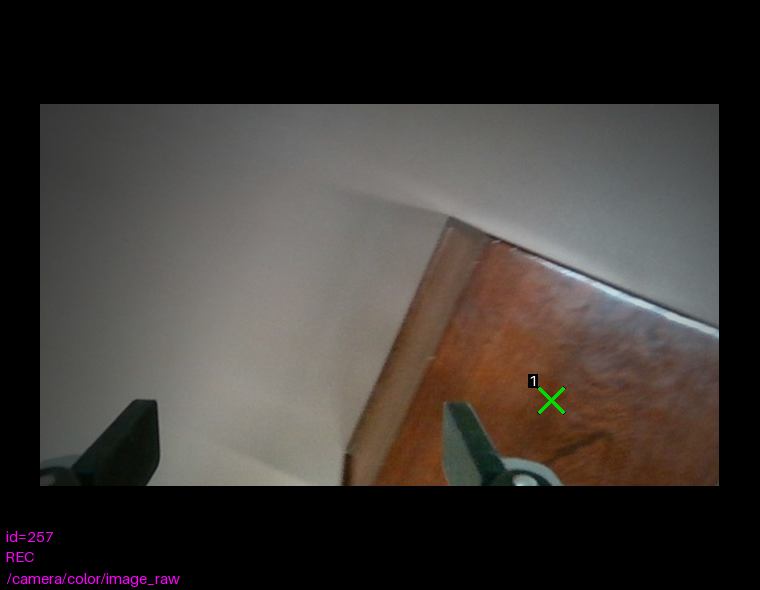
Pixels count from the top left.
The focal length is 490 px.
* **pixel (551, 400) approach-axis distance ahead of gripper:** 22.9 cm
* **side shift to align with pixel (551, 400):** 19.3 cm right
